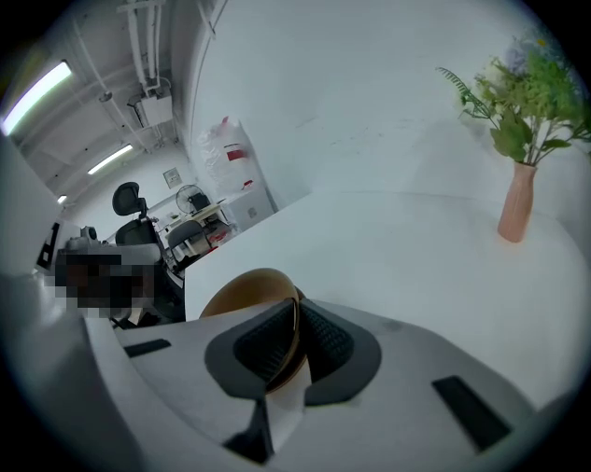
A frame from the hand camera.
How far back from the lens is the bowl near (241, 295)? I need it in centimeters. I'd say 15.0 centimeters.
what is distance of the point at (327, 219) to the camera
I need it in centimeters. I'd say 37.4 centimeters.
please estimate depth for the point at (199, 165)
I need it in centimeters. Approximately 266.3 centimeters.
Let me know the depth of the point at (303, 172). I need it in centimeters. The depth is 63.0 centimeters.
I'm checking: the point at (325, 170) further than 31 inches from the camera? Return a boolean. False
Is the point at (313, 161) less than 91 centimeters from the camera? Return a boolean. True
